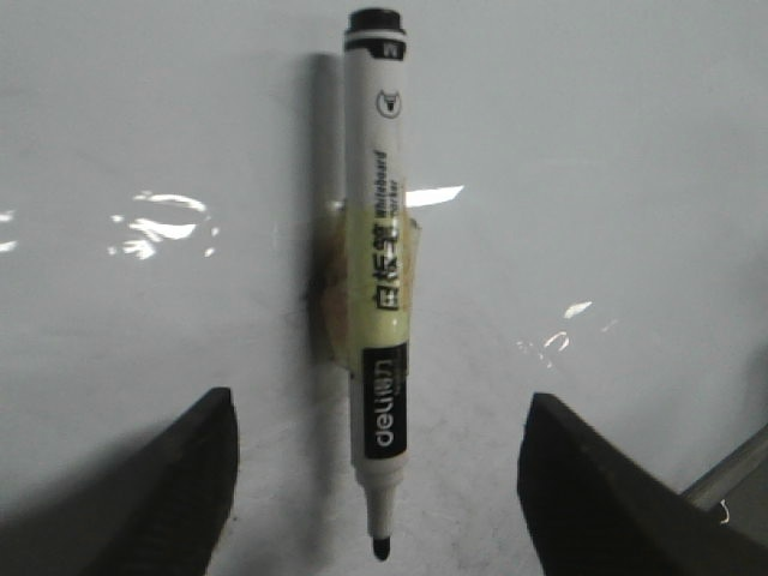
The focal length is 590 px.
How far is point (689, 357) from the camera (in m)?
0.286
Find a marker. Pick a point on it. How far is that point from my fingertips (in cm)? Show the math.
Where the fingertips would meet: pixel (382, 432), depth ~ 11.6 cm
Marker: pixel (379, 255), depth ~ 14.4 cm
Forward = object depth - fingertip depth = 14.4 - 11.6 = 2.8 cm
Right of the fingertips ~ -0.1 cm
Down from the fingertips ~ -3.5 cm
Straight-line distance = sqrt(forward**2 + right**2 + down**2) = sqrt(2.8**2 + (-0.1)**2 + (-3.5)**2) = 4.5 cm
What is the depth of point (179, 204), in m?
0.138
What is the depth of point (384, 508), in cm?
15.0
